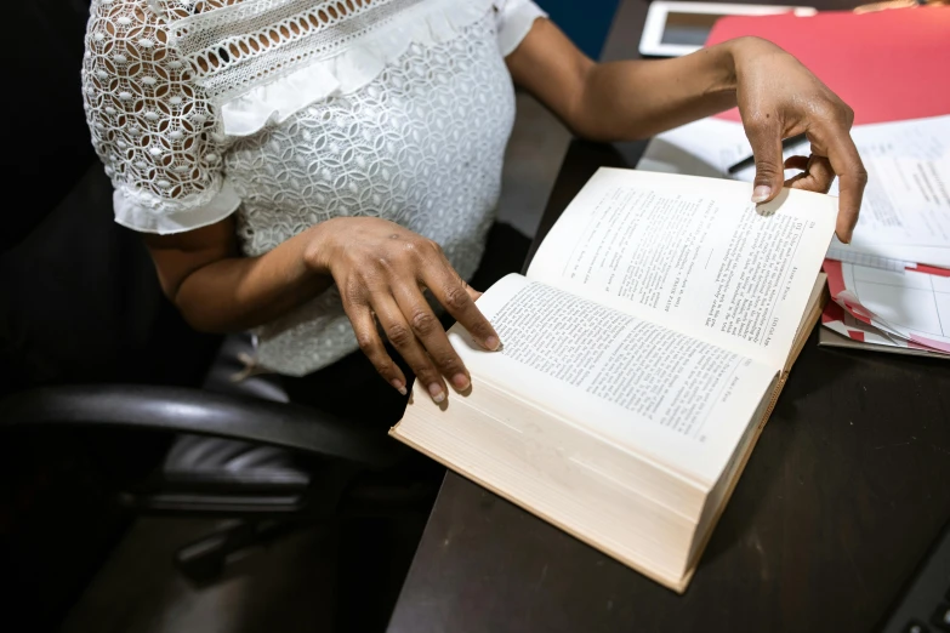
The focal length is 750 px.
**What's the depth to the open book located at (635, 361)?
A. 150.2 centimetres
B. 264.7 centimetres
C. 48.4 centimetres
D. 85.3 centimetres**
C

